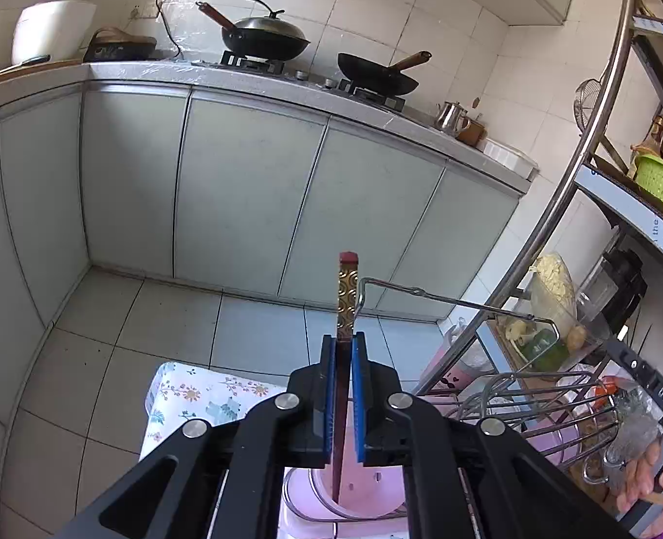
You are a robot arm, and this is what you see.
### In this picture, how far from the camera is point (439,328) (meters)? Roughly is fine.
1.34

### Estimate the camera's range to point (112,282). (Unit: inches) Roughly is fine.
36

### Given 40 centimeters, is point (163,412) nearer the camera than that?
Yes

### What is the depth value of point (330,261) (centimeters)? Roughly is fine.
103

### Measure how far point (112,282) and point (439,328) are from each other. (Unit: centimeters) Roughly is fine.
142

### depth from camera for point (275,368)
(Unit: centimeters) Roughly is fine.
92

